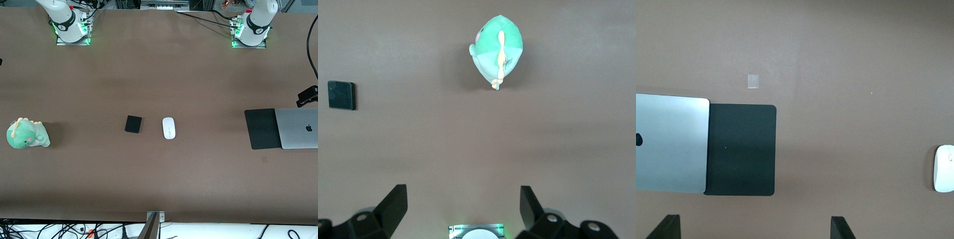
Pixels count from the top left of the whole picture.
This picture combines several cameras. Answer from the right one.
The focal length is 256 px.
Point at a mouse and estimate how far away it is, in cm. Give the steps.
Location: (946, 168)
Opposite edges: (947, 145), (947, 192)
Span in the image = 192 - 145 = 47 px
True span ~ 11.1 cm
Distance = focal length * true span / span in the image = 256 * 11.1 / 47 = 60.5 cm
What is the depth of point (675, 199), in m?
0.574
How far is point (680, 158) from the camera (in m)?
0.554
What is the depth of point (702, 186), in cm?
56.3
